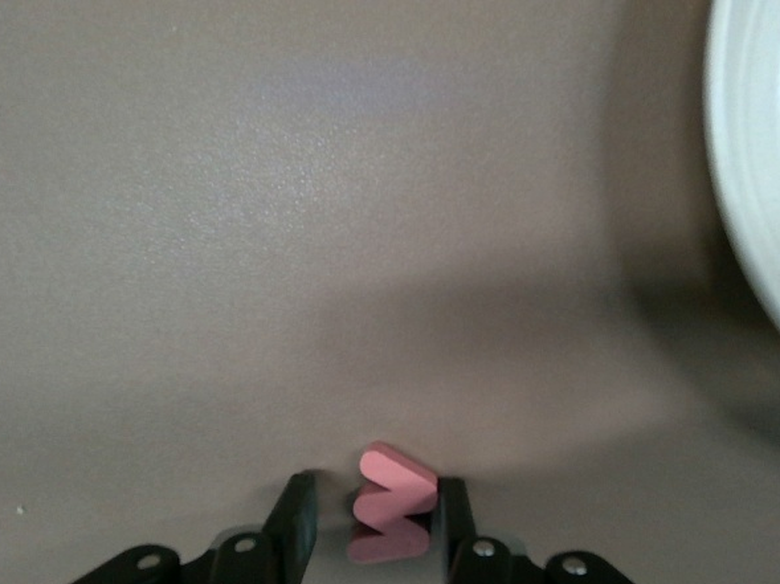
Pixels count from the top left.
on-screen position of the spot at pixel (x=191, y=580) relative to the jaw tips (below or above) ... below
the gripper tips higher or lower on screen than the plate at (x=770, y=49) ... lower
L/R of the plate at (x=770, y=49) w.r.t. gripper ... right
